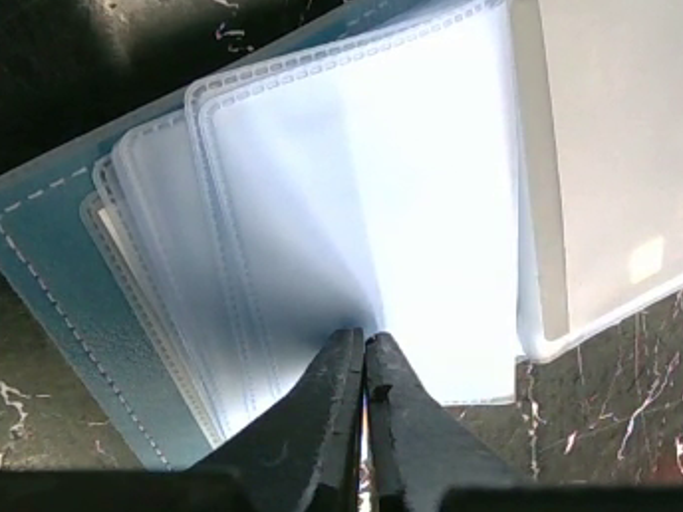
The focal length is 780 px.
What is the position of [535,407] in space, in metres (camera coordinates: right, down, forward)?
(0.053, 0.041, 0.210)

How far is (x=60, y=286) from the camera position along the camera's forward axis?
0.111m

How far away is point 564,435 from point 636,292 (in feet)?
0.221

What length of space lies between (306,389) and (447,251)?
4.4cm

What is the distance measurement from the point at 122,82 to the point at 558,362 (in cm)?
14.0

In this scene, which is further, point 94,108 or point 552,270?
point 552,270

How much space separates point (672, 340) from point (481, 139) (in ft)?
0.445

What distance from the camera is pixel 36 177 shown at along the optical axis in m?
0.099

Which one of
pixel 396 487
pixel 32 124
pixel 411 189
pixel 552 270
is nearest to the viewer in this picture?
pixel 396 487

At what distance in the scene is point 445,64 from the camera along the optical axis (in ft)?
0.387

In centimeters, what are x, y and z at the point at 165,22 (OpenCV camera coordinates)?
(-2.4, -3.3, 10.8)

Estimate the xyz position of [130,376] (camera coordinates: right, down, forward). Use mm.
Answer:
(-34, 19, 127)

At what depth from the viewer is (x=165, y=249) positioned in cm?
11.4

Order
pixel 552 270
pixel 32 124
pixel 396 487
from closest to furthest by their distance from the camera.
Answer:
pixel 396 487, pixel 32 124, pixel 552 270

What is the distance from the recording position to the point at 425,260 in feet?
0.456

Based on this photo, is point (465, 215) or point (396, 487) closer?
point (396, 487)

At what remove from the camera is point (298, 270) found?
127 millimetres

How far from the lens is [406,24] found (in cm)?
11.1

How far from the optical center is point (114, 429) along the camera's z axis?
140 mm

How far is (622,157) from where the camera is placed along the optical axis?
0.148 meters

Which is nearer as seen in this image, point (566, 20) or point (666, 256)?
point (566, 20)

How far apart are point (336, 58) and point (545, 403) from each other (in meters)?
0.136

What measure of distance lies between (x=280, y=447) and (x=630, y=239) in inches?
4.18
